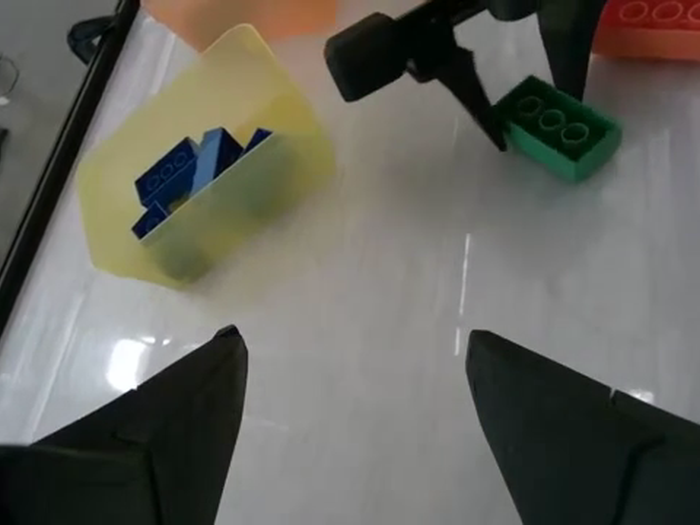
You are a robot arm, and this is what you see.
- Starting at the orange block at column 670, row 29 and applying the offset to the green block at column 560, row 131 twice, on which side of the green block at column 560, row 131 do you land, right or left?
- left
- Imagine wiping the image blank with a sideways stroke beginning at the left border. Does the orange block at column 670, row 29 vanish ahead of the centre point?
- no
